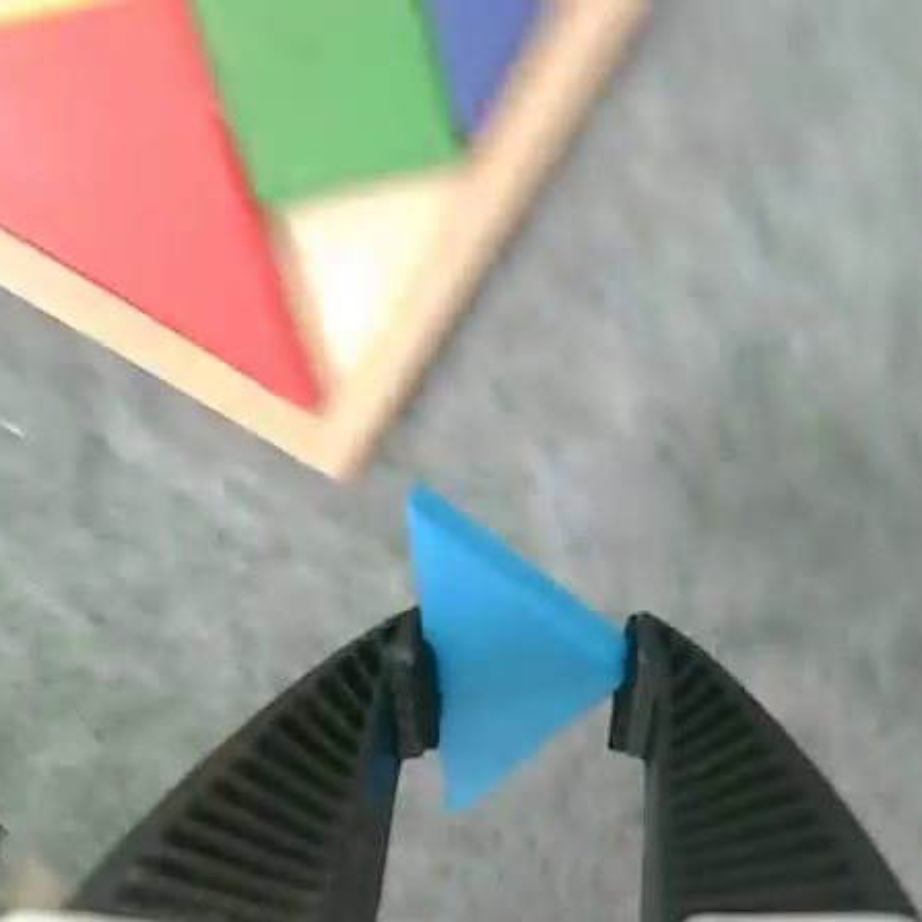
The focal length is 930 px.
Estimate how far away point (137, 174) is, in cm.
16.2
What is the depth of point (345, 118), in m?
0.167
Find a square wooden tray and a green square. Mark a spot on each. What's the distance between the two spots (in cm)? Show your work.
Square wooden tray: at (456, 267), depth: about 17.8 cm
Green square: at (326, 93), depth: about 16.5 cm
Difference across the image: about 3.5 cm
Depth difference = 17.8 - 16.5 = 1.3 cm
Straight-line distance = sqrt(difference across the image^2 + depth difference^2) = sqrt(3.5^2 + 1.3^2) = 3.7 cm
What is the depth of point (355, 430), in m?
0.187
